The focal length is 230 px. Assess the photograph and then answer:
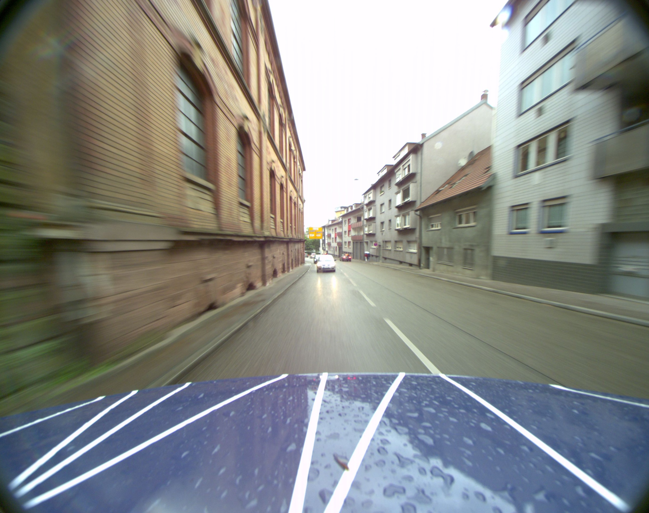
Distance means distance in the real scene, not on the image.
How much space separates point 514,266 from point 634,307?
4339 mm

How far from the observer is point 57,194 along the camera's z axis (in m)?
2.59

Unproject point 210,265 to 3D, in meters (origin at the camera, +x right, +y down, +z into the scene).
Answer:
(-3.08, 0.17, 6.10)

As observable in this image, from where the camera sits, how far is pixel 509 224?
36.3 ft

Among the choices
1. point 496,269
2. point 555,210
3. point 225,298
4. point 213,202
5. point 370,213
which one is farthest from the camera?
point 370,213

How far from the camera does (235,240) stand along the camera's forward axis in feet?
23.1

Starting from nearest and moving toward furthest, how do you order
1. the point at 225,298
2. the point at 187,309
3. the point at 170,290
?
the point at 170,290 → the point at 187,309 → the point at 225,298

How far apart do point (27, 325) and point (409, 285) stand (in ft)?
41.2

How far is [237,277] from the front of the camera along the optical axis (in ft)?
26.0

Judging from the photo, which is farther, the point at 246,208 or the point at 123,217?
the point at 246,208

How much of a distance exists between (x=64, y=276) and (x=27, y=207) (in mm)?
995

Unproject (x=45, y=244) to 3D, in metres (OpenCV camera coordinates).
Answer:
(-3.02, -0.16, 2.46)

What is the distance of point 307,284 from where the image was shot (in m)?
12.8

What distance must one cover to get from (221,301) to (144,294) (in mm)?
3167

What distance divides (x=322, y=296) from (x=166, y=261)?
5875 mm

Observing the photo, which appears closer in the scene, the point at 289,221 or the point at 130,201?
the point at 130,201

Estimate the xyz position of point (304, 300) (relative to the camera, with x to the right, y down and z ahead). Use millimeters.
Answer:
(-813, 1563, 8515)

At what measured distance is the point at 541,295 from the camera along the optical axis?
8622mm

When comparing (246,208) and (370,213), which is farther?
(370,213)

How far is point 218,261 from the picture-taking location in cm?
648

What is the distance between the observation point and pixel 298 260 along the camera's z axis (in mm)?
27089

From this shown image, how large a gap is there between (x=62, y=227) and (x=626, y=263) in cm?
1297

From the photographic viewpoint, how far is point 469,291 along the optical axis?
34.5 ft
